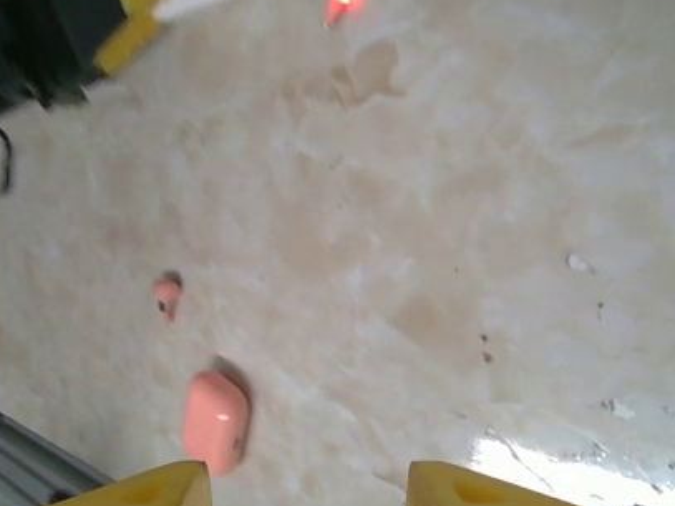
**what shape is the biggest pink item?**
rounded rectangle

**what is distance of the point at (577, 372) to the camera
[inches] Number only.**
9.8

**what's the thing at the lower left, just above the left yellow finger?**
It's a pink case that looks like an earbud charging case.

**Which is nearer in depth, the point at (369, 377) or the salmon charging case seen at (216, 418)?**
point at (369, 377)

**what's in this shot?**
A gripper's yellow fingers over a mottled beige surface with a pink case, a small pink earbud, a glowing red spot at the top and a blurry black and yellow object in the top left corner.

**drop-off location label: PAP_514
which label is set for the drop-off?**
The drop-off label is PAP_514.

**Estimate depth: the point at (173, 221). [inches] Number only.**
16.5

